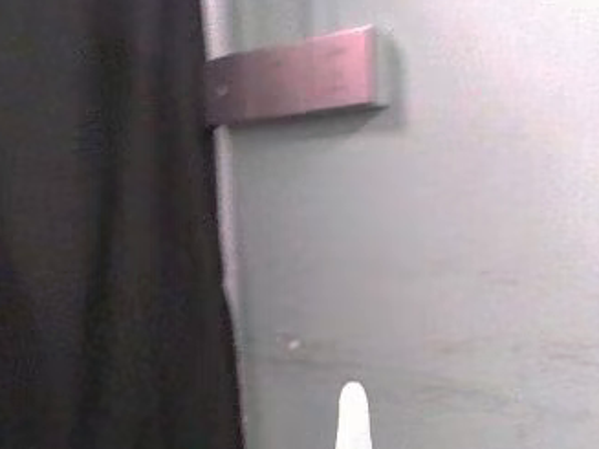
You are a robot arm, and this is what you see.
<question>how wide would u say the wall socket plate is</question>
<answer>0.09m.</answer>
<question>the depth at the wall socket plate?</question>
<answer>0.85m.</answer>
